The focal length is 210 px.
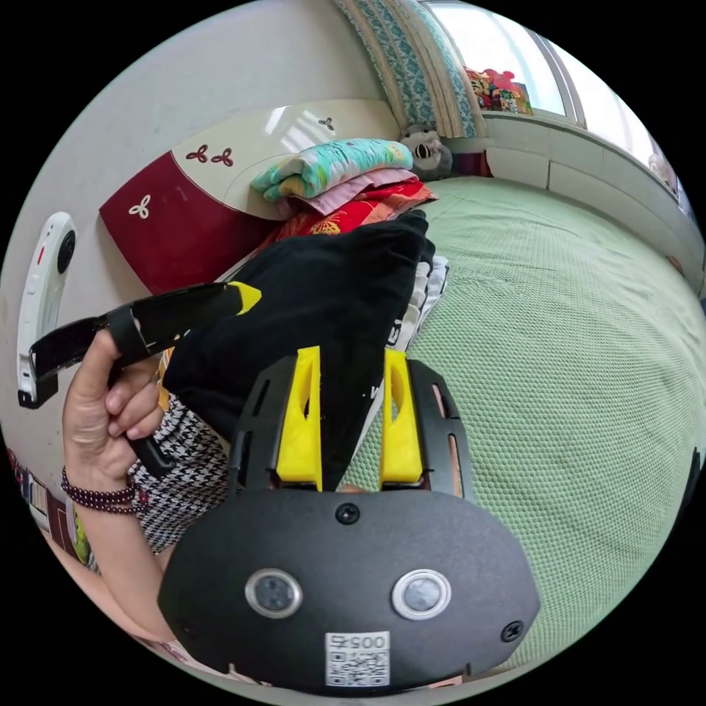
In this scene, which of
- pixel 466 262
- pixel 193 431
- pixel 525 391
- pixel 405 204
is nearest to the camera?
pixel 525 391

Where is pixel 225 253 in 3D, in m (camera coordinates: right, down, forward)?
(-0.530, -0.428, 0.685)

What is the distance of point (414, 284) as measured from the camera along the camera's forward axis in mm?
245

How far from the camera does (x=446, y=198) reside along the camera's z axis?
0.744 m

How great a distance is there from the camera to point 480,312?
320 mm

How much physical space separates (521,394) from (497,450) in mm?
86

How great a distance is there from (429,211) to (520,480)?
0.901 meters

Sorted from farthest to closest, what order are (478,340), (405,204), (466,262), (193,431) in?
(405,204), (193,431), (466,262), (478,340)

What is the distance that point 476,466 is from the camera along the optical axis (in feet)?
0.657

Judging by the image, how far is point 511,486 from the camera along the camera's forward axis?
0.554 feet

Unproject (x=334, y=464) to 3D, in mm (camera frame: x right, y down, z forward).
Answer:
(-23, 124, 221)

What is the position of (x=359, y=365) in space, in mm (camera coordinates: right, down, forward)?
(6, 9, 233)

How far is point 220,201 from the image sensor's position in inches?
23.02

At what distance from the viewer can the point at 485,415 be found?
22.9 cm

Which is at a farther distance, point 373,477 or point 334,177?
point 334,177

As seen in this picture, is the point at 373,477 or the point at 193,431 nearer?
the point at 373,477

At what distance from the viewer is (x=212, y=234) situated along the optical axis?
62.2 centimetres

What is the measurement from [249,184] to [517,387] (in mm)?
1102

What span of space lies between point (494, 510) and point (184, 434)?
720mm

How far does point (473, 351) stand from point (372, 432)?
19.2 cm

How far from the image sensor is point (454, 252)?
45.5 cm

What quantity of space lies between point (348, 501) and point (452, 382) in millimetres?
261

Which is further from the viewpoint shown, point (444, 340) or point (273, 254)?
point (273, 254)
